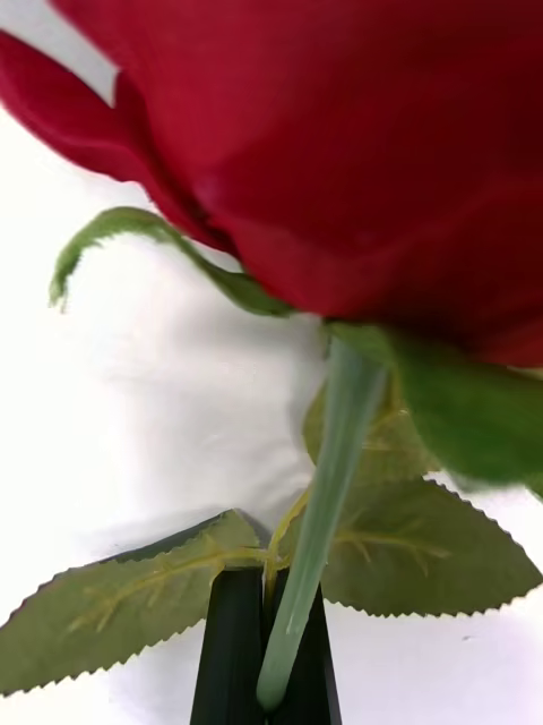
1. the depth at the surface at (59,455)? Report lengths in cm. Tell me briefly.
The z-distance from the camera to the surface at (59,455) is 10.6 cm.
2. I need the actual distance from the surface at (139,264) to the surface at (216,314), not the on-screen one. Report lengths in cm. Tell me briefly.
The real-world distance between the surface at (139,264) and the surface at (216,314) is approximately 1.9 cm.
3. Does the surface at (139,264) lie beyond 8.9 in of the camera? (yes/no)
no
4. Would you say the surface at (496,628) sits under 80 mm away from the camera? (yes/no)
no
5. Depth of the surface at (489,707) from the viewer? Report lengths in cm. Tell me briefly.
Measured from the camera, the surface at (489,707) is 12.3 cm away.
